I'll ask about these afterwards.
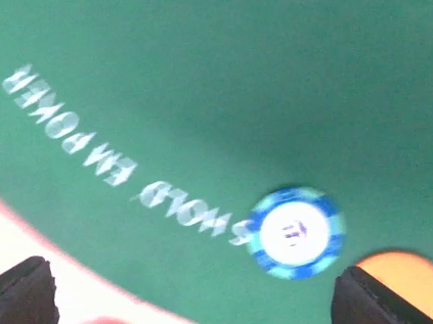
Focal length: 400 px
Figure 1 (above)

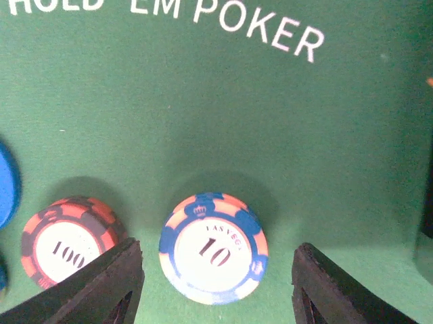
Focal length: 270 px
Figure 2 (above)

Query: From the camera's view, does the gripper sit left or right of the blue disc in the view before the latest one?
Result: Left
